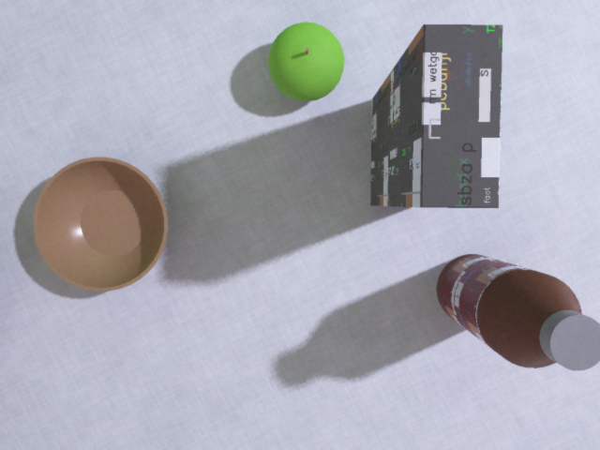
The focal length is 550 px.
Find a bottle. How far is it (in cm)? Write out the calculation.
Pixel: (519, 313)
Edges: (507, 359), (533, 270)
Size in pixels = sqrt((533 - 507)^2 + (359 - 270)^2) = 93 px
Physical size: about 5.8 cm
Distance = focal length * physical size / size in pixels = 550 * 5.8 / 93 = 34.3 cm
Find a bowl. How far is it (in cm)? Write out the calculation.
Pixel: (100, 224)
Edges: (53, 176), (147, 271)
Size in pixels = sqrt((147 - 53)^2 + (271 - 176)^2) = 134 px
Physical size: about 10.6 cm
Distance = focal length * physical size / size in pixels = 550 * 10.6 / 134 = 43.5 cm
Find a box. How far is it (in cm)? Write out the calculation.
Pixel: (440, 121)
Edges: (434, 207), (438, 25)
Size in pixels = sqrt((438 - 434)^2 + (207 - 25)^2) = 182 px
Physical size: about 9.0 cm
Distance = focal length * physical size / size in pixels = 550 * 9.0 / 182 = 27.2 cm
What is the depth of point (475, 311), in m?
0.368
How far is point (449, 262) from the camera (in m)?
0.472
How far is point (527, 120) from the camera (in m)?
0.469
